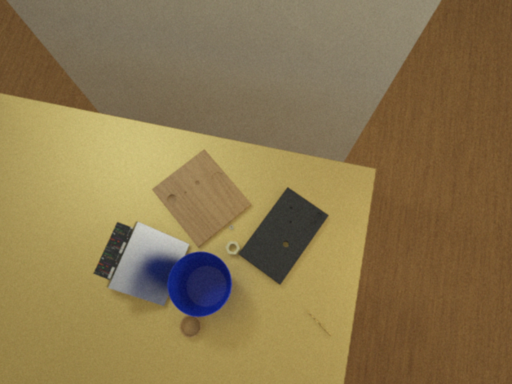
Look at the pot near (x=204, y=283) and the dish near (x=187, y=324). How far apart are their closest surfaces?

Around 0.7 inches

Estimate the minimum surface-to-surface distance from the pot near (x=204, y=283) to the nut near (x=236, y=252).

Around 1.5 inches

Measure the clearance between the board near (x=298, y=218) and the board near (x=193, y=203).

Around 2.0 inches

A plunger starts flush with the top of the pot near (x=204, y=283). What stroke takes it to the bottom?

Around 4.9 inches

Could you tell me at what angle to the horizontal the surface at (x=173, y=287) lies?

Around 85°

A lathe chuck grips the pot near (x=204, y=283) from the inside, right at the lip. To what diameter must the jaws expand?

Around 5.5 inches

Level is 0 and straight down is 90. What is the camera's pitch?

Around 74°

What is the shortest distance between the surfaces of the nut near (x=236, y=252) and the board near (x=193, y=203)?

Around 1.6 inches

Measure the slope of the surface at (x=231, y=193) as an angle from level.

Around 0°

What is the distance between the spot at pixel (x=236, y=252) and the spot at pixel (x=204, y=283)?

Around 4.4 inches

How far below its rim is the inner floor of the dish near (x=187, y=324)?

Around 0.6 inches

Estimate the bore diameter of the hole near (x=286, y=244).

Around 0.6 inches

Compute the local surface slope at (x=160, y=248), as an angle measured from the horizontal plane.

Around 38°

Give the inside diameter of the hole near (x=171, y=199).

Around 1.0 inches

